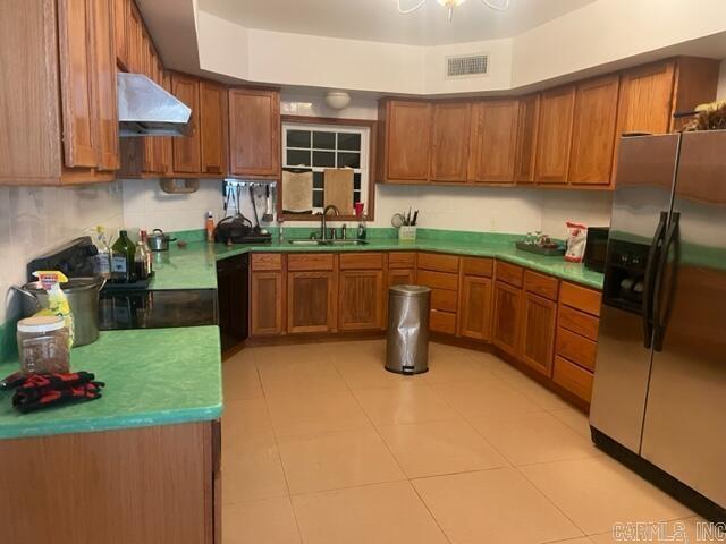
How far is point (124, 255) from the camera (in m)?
3.04
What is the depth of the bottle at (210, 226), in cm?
482.1
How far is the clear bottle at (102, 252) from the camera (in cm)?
308.6
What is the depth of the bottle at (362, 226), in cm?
542.5
